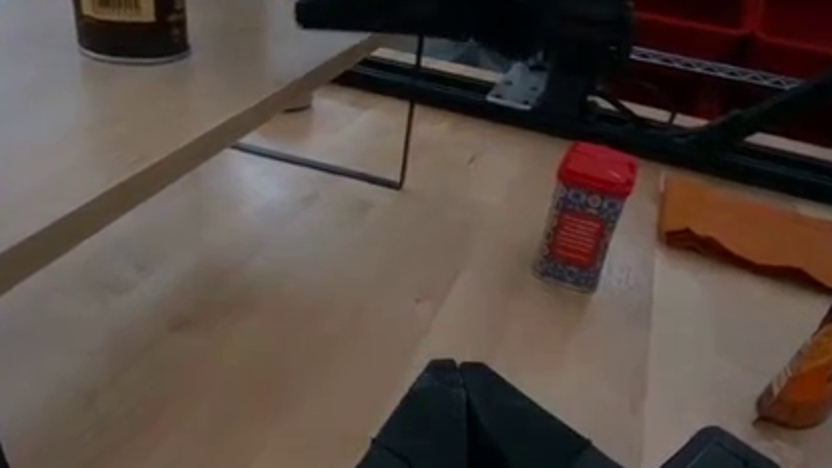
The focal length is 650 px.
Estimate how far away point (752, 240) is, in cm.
51.2
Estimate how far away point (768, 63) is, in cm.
173.8
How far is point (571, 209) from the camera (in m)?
0.413
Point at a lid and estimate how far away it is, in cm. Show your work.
Location: (597, 169)
Edge pixels: (563, 159), (633, 177)
Apparent size = √((633 - 563)² + (177 - 159)²) = 72 px
True size ≈ 4.5 cm
Depth = focal length × true size / apparent size = 650 × 4.5 / 72 = 40.6 cm
